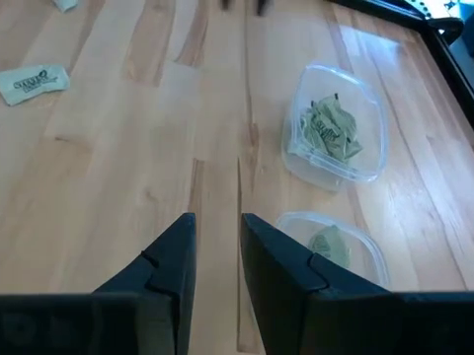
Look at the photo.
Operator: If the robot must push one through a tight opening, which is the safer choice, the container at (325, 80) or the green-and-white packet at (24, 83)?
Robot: the green-and-white packet
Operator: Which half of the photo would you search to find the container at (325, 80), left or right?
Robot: right
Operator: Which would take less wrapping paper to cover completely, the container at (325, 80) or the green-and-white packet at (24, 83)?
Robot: the green-and-white packet
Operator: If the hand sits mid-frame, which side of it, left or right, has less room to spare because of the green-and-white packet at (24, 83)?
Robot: left
